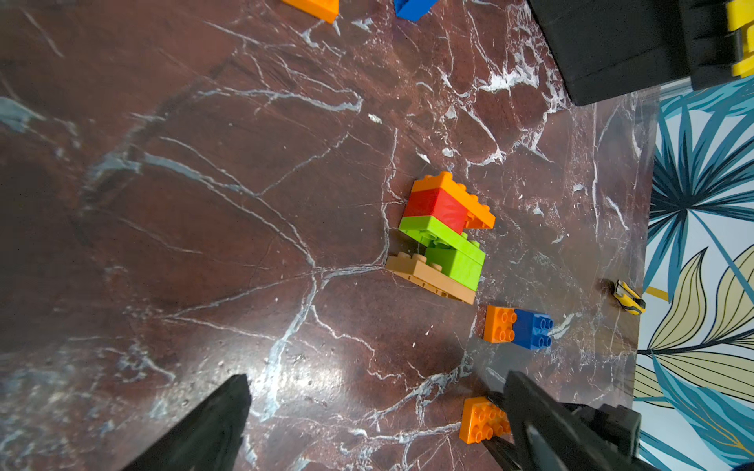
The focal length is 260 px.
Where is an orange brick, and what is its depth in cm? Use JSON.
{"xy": [485, 420], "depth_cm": 24.2}
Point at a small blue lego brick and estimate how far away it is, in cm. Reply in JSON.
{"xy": [532, 326], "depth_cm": 25.0}
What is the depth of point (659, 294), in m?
0.565
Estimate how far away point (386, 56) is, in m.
0.186
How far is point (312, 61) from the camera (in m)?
0.157
